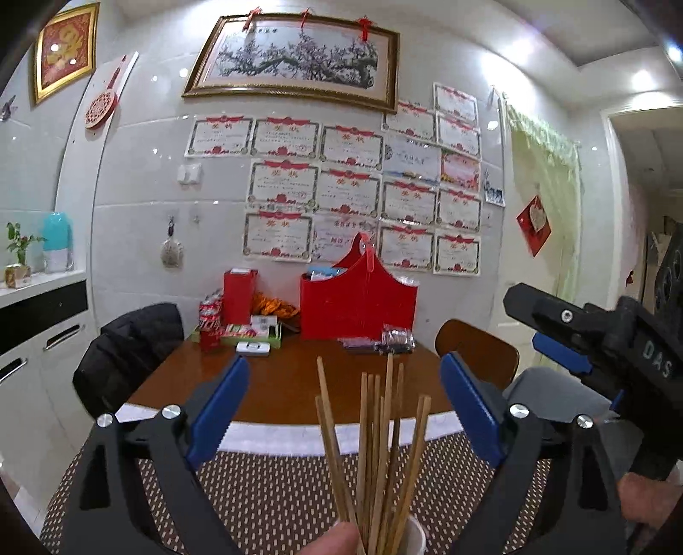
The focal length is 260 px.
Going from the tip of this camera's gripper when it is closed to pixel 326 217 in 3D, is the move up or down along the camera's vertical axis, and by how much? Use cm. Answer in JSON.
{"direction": "up", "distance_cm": 31.1}

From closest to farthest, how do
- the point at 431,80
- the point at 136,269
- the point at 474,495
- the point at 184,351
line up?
1. the point at 474,495
2. the point at 184,351
3. the point at 136,269
4. the point at 431,80

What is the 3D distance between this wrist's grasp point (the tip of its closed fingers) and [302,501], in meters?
0.29

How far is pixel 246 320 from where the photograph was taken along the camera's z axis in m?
0.89

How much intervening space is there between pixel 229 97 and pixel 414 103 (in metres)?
0.85

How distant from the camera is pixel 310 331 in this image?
2.970ft

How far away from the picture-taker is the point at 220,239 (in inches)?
37.74

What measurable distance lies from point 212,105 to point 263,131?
0.949 feet

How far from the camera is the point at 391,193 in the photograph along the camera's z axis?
106.6cm

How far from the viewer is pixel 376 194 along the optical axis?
105.4 cm

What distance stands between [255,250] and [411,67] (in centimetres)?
120.7

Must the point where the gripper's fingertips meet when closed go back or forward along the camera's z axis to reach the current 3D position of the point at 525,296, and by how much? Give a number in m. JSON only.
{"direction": "back", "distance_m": 0.023}

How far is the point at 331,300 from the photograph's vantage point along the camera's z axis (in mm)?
887

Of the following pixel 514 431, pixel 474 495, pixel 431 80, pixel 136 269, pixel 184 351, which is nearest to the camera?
pixel 514 431

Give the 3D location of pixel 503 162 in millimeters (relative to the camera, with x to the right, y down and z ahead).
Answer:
(902, -696, 1158)

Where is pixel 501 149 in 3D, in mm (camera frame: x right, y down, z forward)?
(897, -777, 1144)

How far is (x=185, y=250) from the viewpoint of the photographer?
3.058 ft

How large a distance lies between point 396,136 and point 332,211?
46.4 centimetres

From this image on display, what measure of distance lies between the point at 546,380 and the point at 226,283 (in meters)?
1.03

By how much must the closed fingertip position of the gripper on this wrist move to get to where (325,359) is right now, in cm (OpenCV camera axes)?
(-5.4, 17.9, 61.9)

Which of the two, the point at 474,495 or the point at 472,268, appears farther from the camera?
the point at 472,268

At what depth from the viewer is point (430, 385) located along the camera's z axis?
62.6cm

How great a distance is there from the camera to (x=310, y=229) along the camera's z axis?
1.03 m

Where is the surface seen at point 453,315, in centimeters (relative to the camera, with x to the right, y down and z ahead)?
(55.0, 14.5, 123.1)

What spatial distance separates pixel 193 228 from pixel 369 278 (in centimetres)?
72.8

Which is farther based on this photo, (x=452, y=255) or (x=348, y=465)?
(x=452, y=255)

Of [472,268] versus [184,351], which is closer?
[184,351]
